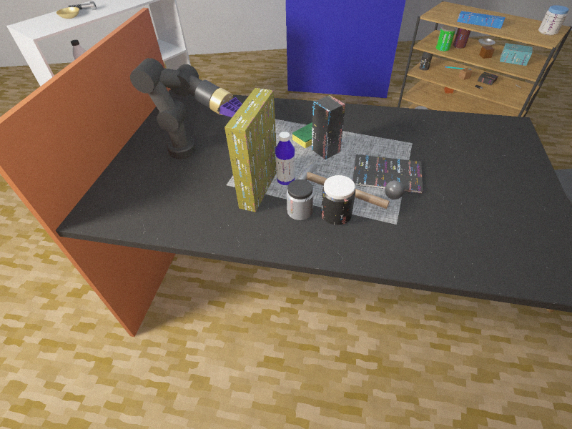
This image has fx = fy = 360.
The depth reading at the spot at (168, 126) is 1.161 m.
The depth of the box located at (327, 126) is 1.129 m.
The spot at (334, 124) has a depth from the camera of 1.147 m.
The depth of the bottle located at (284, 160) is 1.073 m.
